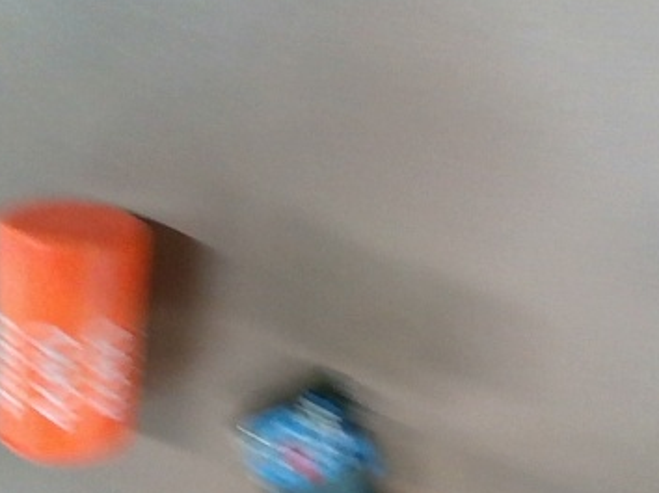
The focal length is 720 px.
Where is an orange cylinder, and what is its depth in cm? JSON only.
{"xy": [69, 261], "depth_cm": 21.9}
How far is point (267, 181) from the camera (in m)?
0.239
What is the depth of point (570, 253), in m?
0.224
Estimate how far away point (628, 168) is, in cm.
21.3
